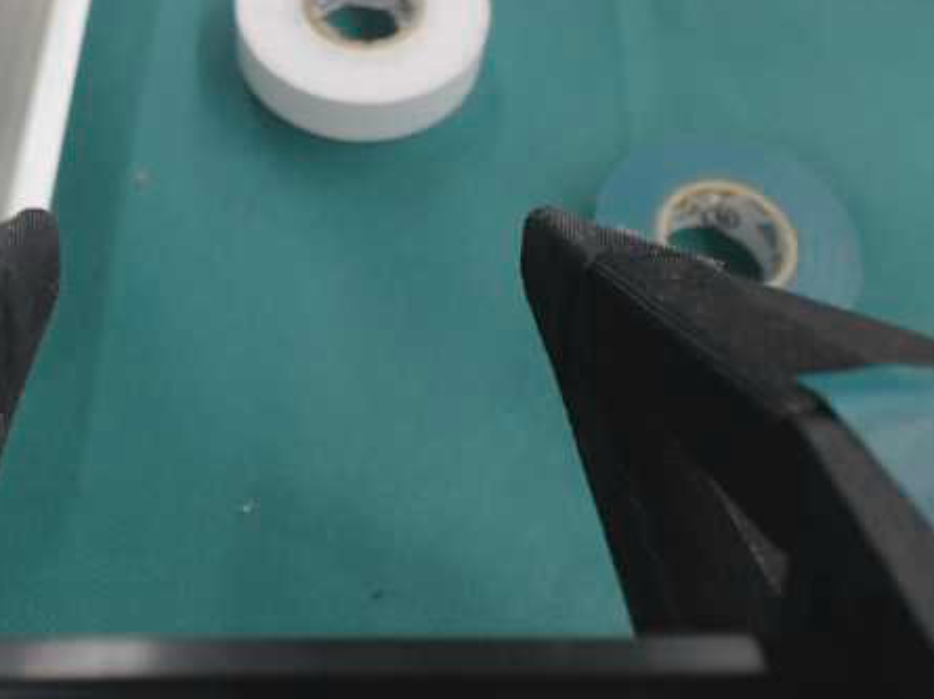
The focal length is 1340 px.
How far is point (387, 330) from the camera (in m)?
0.358
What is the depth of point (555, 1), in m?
0.426
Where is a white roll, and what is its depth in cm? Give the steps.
Pixel: (332, 85)
Edge pixels: (238, 27), (487, 27)
Apparent size = 487 - 238 = 249 px
True size: about 7.3 cm
Distance from the camera = focal length * true size / apparent size = 1340 * 7.3 / 249 = 39.3 cm
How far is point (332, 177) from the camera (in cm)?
38.5
